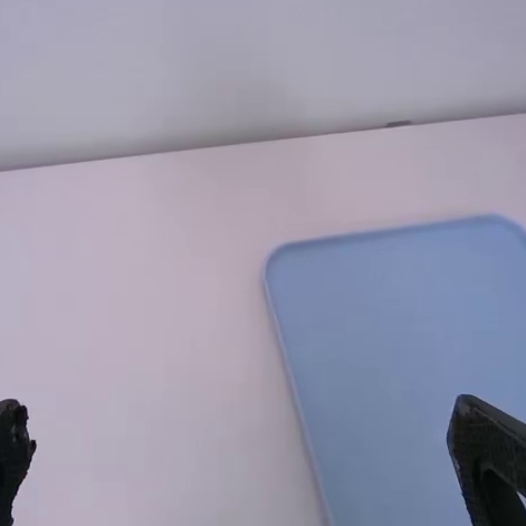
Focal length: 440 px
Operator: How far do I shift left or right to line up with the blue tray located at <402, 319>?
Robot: It's 14.2 cm to the right.
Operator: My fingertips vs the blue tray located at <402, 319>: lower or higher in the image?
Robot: In the image, the fingertips appear lower than the blue tray located at <402, 319>.
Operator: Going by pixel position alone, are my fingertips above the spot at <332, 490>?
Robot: Yes.
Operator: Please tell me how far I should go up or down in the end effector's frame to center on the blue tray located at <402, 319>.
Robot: Move 13.6 cm down.
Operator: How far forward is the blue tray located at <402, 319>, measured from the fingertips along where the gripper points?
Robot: 24.9 cm ahead.
